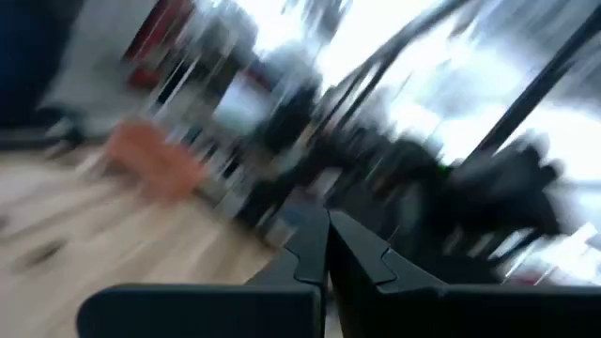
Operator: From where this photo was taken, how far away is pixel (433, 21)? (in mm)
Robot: 2257 mm
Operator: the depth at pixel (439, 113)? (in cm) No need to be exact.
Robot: 232 cm
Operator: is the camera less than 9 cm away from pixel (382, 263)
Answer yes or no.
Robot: Yes
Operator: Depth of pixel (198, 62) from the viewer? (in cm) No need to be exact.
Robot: 372 cm
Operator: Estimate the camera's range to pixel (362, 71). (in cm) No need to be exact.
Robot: 238 cm
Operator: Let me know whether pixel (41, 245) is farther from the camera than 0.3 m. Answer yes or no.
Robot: Yes
